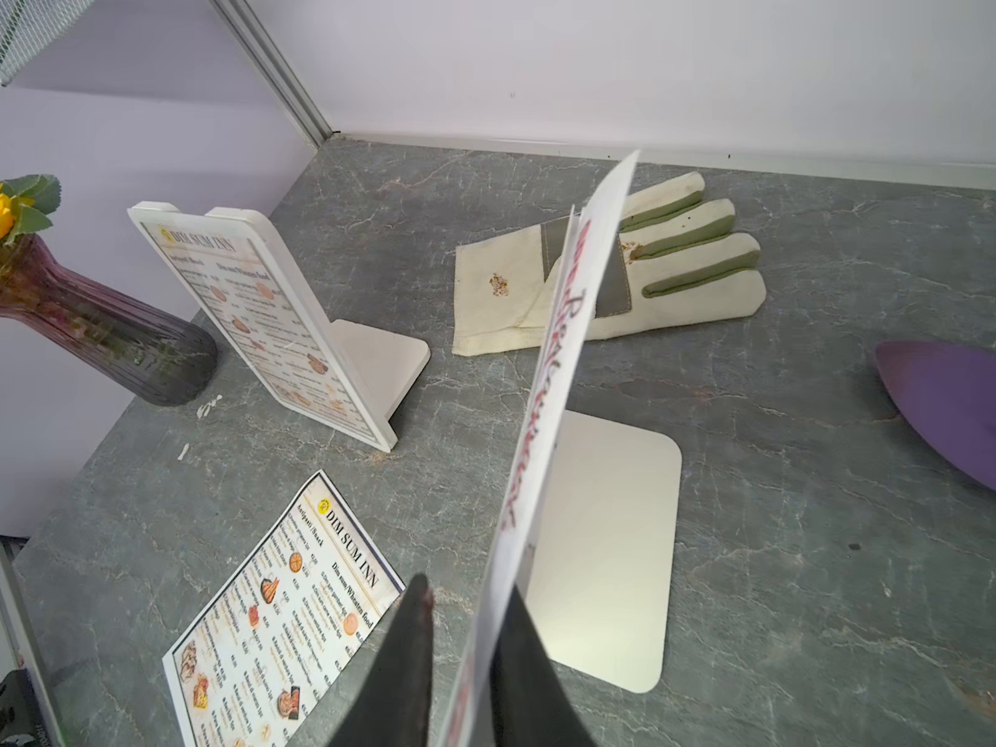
Question: With respect to the DIM SUM INN menu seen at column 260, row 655, does a rightward slide of the gripper in the camera image move it toward it or away from it?
Answer: away from it

Question: Suppose another picture is butted against this photo's right edge. Is the SPECIAL MENU holder seen at column 338, row 371 nearer that shared border than the opposite edge?
Answer: no

Question: Which side edge, right or left, could the SPECIAL MENU holder seen at column 338, row 371 reach with the shorter sideways trip?
Answer: left

